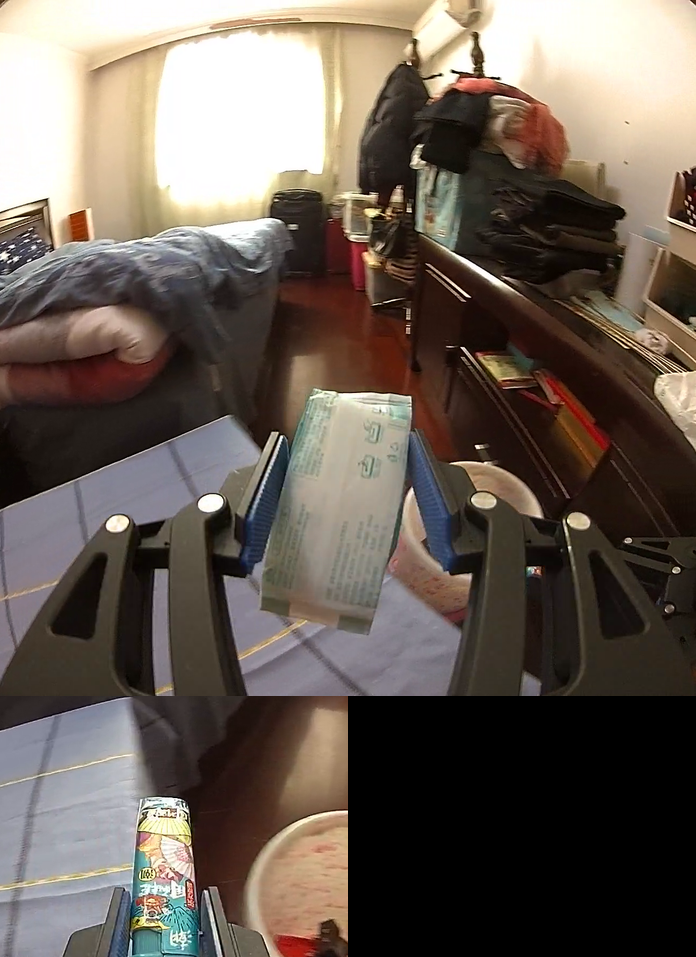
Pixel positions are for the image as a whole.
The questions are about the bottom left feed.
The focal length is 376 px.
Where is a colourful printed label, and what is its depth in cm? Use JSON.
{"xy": [167, 879], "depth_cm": 11.9}
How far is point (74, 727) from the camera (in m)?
0.488
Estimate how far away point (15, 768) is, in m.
0.439
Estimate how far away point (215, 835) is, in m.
0.986
